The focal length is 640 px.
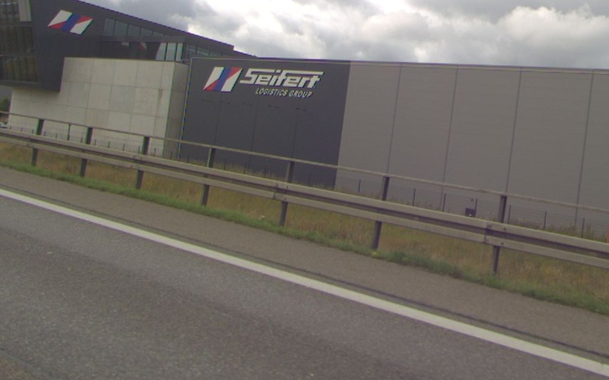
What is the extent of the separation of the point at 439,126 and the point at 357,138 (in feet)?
36.0

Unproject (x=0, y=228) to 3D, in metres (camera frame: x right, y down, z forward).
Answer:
(-3.33, 0.39, 8.00)

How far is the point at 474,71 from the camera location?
64.6 meters

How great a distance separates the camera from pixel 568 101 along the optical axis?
189 ft

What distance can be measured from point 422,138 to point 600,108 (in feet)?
64.9

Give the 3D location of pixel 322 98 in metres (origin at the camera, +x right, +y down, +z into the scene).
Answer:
(2.27, -10.77, 78.56)

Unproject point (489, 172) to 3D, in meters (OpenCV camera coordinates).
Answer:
(18.80, -1.61, 63.03)

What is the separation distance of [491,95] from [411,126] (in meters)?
10.2

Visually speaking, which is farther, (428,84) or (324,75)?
(324,75)

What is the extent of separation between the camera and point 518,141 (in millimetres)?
60932

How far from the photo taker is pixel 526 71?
60542mm

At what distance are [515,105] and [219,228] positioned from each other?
56.6 m

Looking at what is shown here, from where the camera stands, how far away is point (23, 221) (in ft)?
28.3

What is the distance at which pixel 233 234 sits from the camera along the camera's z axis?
9.63 metres

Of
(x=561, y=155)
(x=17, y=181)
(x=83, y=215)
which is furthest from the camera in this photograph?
(x=561, y=155)

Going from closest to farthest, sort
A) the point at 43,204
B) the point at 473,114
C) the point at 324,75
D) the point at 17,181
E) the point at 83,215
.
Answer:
the point at 83,215 < the point at 43,204 < the point at 17,181 < the point at 473,114 < the point at 324,75

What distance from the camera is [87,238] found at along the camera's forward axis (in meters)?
7.90

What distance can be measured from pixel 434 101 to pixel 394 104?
17.5 ft

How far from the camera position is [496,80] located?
6269cm

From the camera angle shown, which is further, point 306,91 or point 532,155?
point 306,91

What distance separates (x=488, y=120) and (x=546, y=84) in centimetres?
697

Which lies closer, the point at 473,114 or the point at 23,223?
the point at 23,223

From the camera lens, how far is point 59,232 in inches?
322
